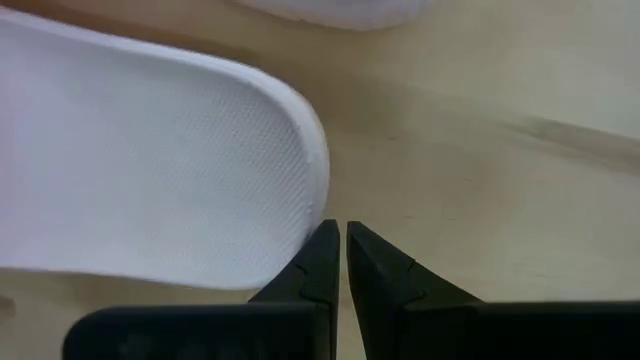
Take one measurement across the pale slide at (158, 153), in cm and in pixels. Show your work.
Actual size ~ 9.4 cm
Edge pixels: (146, 279), (169, 47)
Size in pixels = sqrt((169 - 146)**2 + (279 - 47)**2) = 233 px
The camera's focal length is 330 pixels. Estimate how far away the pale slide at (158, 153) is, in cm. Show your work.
Distance = focal length * actual size / size in pixels = 330 * 9.4 / 233 = 13.3 cm
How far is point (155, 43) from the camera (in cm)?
12.2
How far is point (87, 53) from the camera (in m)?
0.119
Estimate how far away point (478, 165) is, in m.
0.120
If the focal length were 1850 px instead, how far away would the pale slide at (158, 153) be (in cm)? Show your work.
Distance = focal length * actual size / size in pixels = 1850 * 9.4 / 233 = 74.6 cm
